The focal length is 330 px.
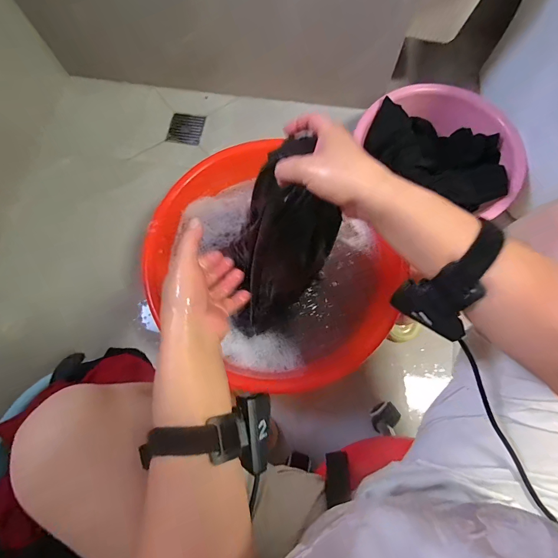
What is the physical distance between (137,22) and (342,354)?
944 millimetres

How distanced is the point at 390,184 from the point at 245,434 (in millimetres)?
260

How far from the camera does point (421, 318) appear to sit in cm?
32.2

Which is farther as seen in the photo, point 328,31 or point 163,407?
point 328,31

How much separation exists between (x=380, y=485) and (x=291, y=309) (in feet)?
1.178

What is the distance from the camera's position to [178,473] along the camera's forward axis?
0.264 m

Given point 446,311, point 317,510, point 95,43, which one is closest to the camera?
point 446,311

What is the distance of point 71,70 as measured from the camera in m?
0.894

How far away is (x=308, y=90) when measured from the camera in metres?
0.907

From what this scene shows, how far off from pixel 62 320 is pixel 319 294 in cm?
62.1

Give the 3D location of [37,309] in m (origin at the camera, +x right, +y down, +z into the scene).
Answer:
(-0.571, 0.073, 0.784)

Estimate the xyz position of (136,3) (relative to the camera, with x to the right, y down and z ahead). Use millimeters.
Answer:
(-346, -669, 804)

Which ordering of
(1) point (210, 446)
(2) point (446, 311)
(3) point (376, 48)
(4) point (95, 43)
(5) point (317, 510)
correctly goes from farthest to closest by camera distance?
(4) point (95, 43) → (3) point (376, 48) → (5) point (317, 510) → (2) point (446, 311) → (1) point (210, 446)

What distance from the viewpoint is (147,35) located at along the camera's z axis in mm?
854

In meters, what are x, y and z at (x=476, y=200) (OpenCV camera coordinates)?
(0.417, -0.165, 0.701)

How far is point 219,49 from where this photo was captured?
0.874m

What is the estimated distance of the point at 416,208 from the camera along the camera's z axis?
27.1cm

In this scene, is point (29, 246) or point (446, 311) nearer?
point (446, 311)

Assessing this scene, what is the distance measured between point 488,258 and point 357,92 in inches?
30.50

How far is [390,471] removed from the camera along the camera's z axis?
37.9cm

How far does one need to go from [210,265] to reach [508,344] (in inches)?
12.33

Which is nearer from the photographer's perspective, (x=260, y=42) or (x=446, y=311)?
(x=446, y=311)

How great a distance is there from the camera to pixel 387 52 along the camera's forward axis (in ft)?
2.547
